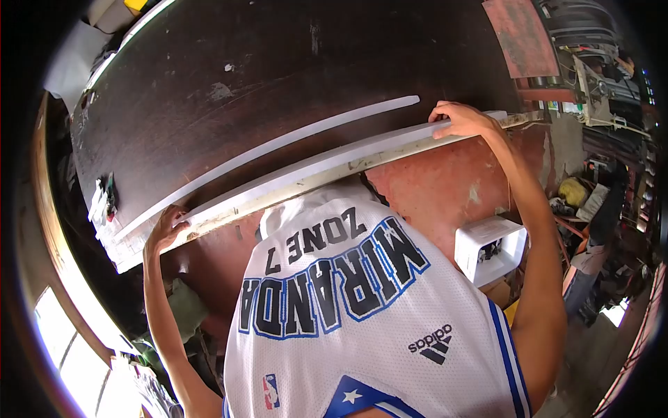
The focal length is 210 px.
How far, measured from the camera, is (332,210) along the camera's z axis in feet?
1.206

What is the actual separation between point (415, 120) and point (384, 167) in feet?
2.873

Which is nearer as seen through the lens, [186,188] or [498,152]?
[498,152]

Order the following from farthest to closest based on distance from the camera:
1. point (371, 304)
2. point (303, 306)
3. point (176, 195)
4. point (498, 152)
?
point (176, 195) → point (498, 152) → point (303, 306) → point (371, 304)

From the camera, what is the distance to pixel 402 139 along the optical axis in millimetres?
442

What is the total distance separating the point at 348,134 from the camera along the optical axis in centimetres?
46.2

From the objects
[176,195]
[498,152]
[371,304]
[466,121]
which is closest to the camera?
[371,304]

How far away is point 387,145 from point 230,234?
1.261 m

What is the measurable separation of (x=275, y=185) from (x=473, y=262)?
4.790ft

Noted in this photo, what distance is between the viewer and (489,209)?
5.261 ft

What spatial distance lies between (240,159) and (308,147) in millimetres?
160

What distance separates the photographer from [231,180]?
0.450 m

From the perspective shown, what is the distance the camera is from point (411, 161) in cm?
130.5

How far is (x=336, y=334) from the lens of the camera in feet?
0.638

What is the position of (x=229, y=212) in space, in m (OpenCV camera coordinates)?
(-0.288, 0.007, 0.473)

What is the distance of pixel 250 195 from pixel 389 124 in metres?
0.353

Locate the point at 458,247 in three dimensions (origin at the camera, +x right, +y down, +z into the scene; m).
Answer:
(0.920, 0.309, 1.553)

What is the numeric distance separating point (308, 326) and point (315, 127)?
15.16 inches

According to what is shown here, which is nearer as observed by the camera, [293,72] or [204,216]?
[293,72]

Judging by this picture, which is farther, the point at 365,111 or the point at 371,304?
the point at 365,111

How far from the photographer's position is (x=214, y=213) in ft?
1.515

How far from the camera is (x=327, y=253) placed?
30.2cm

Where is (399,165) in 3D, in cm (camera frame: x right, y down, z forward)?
(33.6, -27.8, 130.5)
